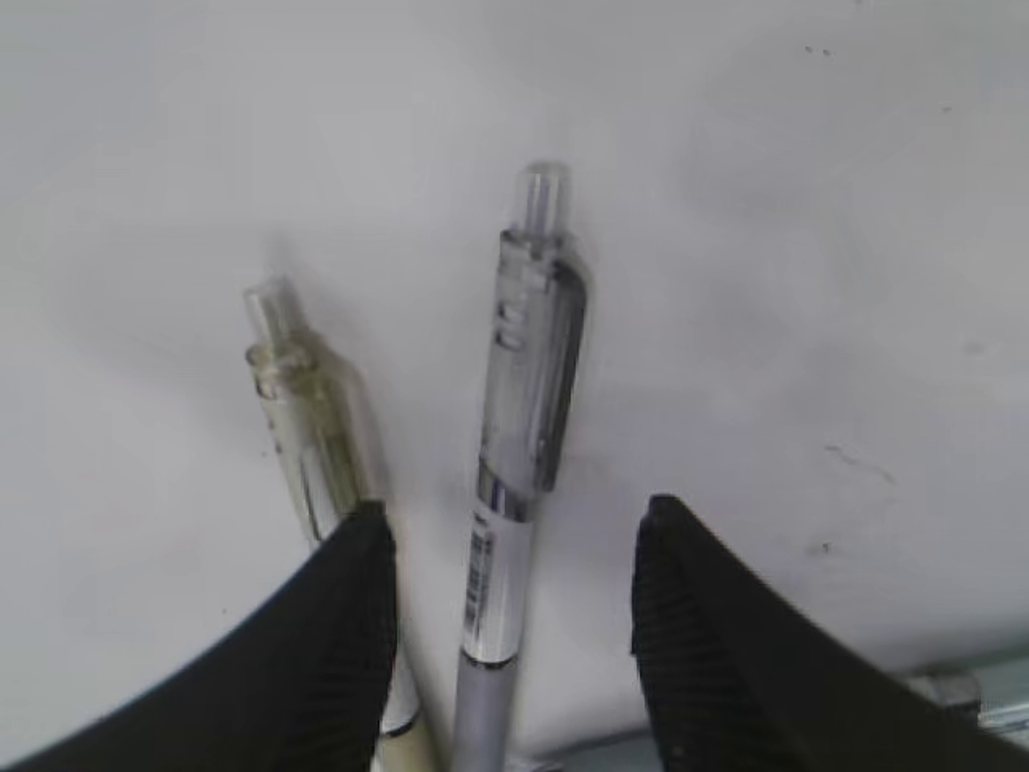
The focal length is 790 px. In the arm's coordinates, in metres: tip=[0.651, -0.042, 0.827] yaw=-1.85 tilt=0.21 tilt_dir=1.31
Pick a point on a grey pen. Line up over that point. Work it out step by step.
Grey pen: at (518, 531)
Going straight down, the gripper lands at: (534, 442)
Error right in the image ≈ -0.002 m
Error up in the image ≈ -0.018 m
Image right, in the arm's axes = (cos(yaw), sin(yaw)) = (cos(-1.85), sin(-1.85)) = (-0.276, -0.961)
Image up, in the arm's axes = (-sin(yaw), cos(yaw)) = (0.961, -0.276)
Move = error right * image right + error up * image up = -0.002 * (-0.276, -0.961) + (-0.018) * (0.961, -0.276) = (-0.017, 0.007) m
Goal = tip + move = (0.651, -0.042) + (-0.017, 0.007) = (0.634, -0.035) m
Length of the move = sqrt((-0.017)^2 + 0.007^2) = 0.018 m
Lined up before moving (within 0.02 m)? 0.018 < 0.02, so yes
